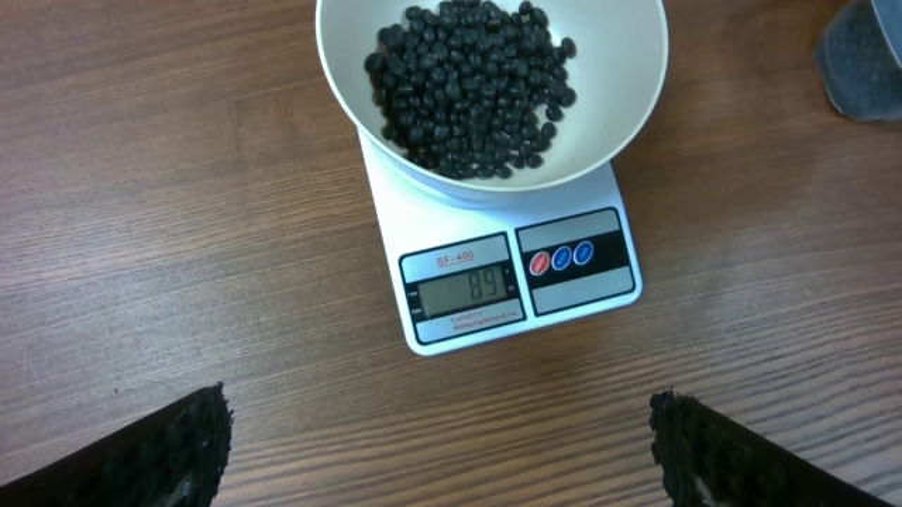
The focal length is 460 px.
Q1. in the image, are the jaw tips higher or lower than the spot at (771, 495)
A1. The jaw tips are higher in the image.

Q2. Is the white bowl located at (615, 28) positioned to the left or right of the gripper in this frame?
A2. Right for the white bowl located at (615, 28).

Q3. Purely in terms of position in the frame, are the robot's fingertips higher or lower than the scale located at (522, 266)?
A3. The robot's fingertips are lower in the frame.

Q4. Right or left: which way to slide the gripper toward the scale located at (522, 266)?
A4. Pretty sure it's right.

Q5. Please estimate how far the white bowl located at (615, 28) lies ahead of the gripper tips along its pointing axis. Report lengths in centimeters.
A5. Approx. 21.2 centimeters.

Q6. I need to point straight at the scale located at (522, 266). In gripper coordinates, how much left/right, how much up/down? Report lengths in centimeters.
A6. It's 4.2 centimeters right and 5.8 centimeters down.

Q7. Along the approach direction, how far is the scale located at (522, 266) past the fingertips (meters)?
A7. The scale located at (522, 266) is 0.178 meters ahead.

